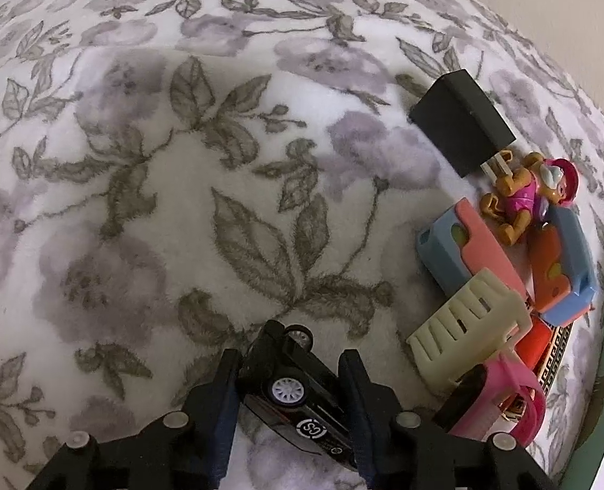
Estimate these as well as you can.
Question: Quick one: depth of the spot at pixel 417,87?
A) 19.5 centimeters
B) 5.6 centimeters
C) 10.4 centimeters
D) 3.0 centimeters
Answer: A)

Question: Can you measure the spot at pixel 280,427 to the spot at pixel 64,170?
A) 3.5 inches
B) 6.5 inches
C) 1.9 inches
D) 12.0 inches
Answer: B)

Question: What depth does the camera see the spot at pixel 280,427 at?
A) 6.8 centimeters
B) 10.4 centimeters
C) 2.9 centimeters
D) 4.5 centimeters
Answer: B)

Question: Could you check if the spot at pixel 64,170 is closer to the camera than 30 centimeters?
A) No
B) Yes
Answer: B)

